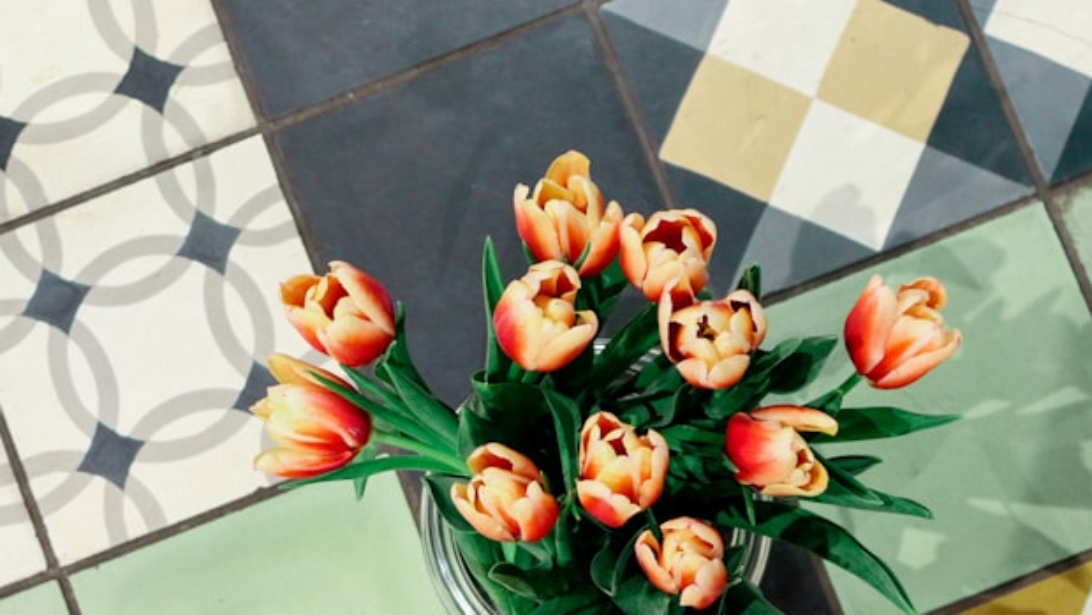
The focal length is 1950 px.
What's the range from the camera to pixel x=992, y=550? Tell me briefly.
I'd say 3.9 feet.

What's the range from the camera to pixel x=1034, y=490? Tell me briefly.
I'd say 3.9 feet.

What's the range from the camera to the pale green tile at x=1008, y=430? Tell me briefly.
I'd say 4.0 feet.

